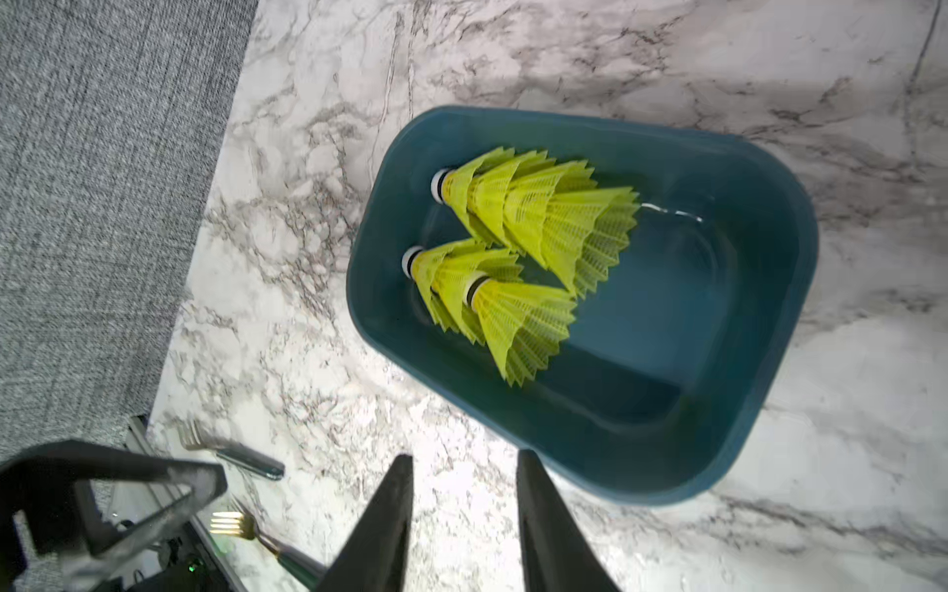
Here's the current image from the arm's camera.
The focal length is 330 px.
What lateral correction lines the TCP up with the fork at (x=235, y=453), in mm? Number only. Count right as positive. -277
Along the approach vector, what's the offset from the TCP to the fork at (x=235, y=453), in mm? Number only. 211
